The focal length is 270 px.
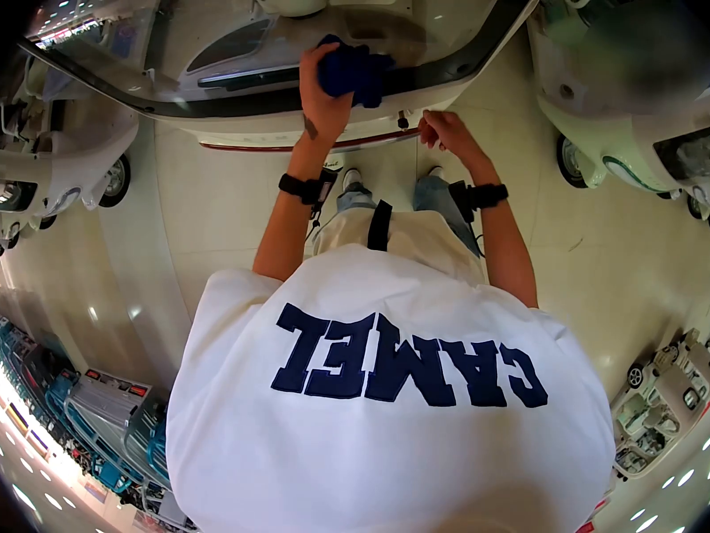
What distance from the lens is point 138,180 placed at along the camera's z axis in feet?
4.609

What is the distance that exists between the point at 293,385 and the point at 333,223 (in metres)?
0.346

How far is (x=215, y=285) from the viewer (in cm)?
34.8

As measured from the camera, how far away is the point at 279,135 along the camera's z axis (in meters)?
0.563

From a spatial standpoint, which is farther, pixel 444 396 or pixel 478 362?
pixel 478 362

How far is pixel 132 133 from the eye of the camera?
1010mm

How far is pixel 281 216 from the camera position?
368 millimetres

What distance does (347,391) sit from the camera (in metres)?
0.190

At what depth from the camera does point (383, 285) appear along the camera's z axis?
0.292 metres

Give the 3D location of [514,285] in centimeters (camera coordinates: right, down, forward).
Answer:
(25.3, 3.0, 38.0)

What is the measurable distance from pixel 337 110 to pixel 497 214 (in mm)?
281

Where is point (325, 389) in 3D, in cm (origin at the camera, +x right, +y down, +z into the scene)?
(-2.4, 9.6, 19.8)

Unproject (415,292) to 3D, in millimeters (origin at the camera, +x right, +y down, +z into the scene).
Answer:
(66, 28, 289)

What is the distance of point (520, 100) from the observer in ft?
3.414

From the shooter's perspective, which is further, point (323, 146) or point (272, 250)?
point (272, 250)

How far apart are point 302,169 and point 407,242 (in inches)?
7.43

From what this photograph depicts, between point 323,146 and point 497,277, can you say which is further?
point 497,277

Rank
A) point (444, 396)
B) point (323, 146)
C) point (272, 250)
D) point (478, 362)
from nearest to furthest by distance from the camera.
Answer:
point (444, 396), point (478, 362), point (323, 146), point (272, 250)

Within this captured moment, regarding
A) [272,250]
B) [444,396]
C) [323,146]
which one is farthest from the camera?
[272,250]

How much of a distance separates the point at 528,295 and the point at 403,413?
316 millimetres

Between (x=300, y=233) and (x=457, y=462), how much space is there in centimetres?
34.2

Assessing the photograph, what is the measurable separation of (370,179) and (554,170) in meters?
1.214

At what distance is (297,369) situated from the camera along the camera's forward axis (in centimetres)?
21.8
